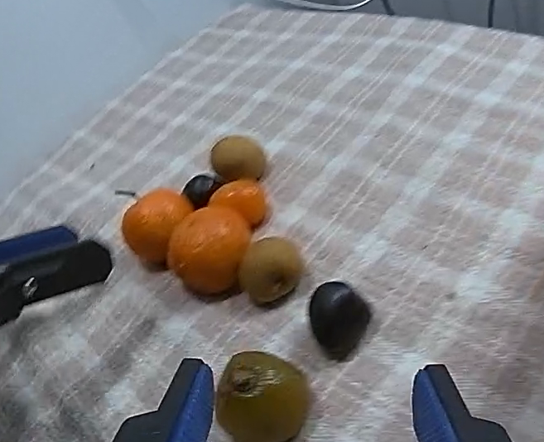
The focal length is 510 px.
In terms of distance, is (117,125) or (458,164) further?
(117,125)

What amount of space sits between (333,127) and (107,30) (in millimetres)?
256

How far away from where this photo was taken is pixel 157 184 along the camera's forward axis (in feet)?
1.000

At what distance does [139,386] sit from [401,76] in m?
0.226

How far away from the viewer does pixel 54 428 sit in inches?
7.96

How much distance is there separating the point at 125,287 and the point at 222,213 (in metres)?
0.069

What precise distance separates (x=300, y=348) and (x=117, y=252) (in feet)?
0.429

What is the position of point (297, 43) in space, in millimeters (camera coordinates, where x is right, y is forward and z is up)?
(18, 377, 137)

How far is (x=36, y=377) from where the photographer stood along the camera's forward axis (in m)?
0.228

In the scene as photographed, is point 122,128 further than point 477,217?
Yes

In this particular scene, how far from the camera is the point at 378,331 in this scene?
0.185 meters

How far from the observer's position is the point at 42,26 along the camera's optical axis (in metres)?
0.376

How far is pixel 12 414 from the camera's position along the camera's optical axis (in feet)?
0.706

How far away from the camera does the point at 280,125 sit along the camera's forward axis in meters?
0.305

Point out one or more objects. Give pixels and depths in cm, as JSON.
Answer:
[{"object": "greenish fruit", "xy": [263, 398], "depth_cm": 15.1}]

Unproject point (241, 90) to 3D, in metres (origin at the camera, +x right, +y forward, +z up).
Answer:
(-0.022, 0.354, 0.092)

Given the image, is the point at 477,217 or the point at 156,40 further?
the point at 156,40

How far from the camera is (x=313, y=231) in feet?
0.768
